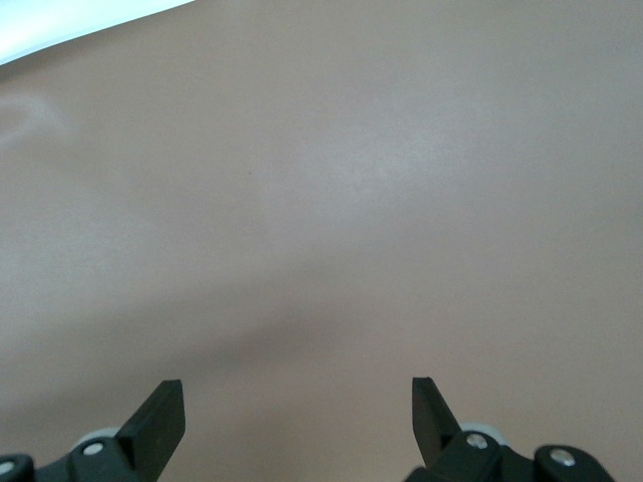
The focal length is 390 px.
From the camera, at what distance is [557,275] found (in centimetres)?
62.5

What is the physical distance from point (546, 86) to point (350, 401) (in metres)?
0.593

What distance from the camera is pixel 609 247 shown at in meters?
0.618

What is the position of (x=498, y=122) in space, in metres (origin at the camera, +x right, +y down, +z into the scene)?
(0.272, -0.188, 0.602)

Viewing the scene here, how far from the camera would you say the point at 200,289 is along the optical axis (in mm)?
643

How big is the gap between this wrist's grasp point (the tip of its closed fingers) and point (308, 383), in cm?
52.3

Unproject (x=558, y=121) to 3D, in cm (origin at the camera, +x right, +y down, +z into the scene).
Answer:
(36.3, -18.9, 59.8)

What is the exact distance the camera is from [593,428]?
0.646m

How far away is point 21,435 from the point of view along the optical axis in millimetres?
675

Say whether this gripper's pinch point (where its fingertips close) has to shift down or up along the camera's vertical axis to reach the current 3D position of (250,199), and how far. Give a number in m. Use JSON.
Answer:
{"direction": "up", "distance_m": 0.129}

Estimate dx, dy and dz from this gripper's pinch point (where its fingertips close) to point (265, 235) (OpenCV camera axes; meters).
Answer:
(-0.084, -0.071, 0.467)

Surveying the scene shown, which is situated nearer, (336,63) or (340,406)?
(336,63)

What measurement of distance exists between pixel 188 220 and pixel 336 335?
30.7cm

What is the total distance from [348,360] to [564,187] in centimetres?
44.5

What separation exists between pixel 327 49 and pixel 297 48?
45mm

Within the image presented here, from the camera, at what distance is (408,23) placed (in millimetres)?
591

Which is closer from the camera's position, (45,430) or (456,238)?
(456,238)

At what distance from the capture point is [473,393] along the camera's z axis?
0.648 m

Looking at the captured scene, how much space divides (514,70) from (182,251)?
597mm

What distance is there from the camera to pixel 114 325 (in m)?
0.652

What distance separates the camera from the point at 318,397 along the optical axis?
0.658 m

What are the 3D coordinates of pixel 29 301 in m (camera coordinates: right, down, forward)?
(-0.498, 0.100, 0.650)

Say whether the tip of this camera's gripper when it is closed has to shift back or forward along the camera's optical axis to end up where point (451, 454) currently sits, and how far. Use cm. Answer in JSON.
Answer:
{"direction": "back", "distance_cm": 6.5}

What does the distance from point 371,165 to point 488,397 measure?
0.433 meters

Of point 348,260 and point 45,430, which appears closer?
point 348,260
